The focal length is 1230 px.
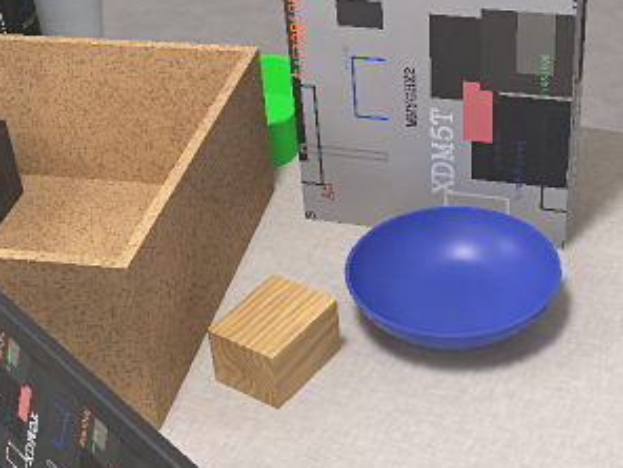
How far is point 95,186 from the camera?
95.6 cm

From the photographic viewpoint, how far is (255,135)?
87.8cm

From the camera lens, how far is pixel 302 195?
929mm

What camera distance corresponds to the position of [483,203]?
2.774 feet

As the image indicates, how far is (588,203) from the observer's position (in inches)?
35.06

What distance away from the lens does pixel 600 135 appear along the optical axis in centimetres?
96.5

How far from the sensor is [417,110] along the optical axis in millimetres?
819

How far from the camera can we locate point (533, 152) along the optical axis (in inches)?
31.88

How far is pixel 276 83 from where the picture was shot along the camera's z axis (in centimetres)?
104.8
